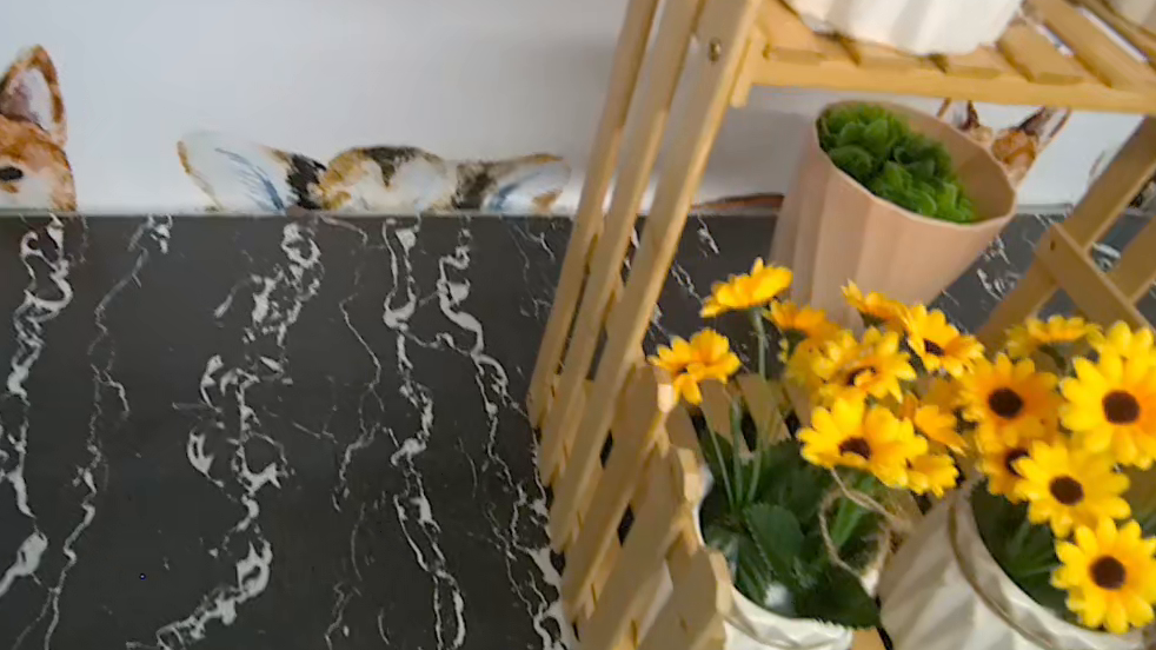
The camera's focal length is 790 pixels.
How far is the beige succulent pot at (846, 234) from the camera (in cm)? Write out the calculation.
Physical size ≈ 12.1 cm
Edge pixels: (799, 163), (964, 271)
Size in the image = sqrt((964 - 799)^2 + (271 - 163)^2) = 197 px
Depth = focal length * physical size / size in the image = 790 * 12.1 / 197 = 48.5 cm
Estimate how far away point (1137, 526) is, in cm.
28.2
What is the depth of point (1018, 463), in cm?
29.8
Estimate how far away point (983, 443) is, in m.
0.308
